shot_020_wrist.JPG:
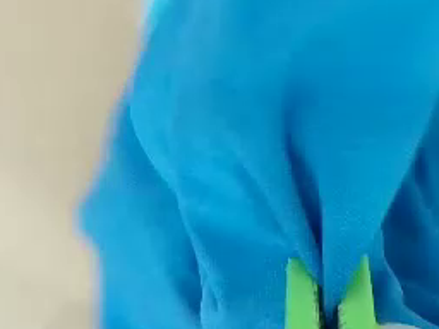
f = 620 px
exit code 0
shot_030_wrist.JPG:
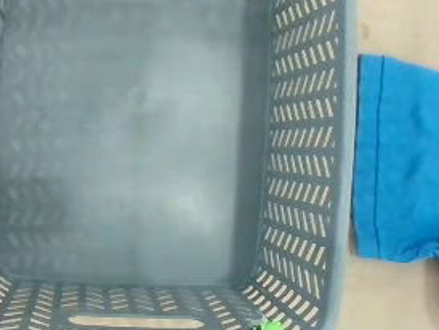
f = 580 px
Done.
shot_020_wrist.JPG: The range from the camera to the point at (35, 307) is 40 centimeters.
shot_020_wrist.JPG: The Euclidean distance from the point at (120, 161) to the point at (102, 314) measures 11 centimeters.
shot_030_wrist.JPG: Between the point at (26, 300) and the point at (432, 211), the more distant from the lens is the point at (432, 211).
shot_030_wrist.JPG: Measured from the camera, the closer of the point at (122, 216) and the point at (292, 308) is the point at (292, 308).
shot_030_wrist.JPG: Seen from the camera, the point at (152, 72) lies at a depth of 42 centimeters.
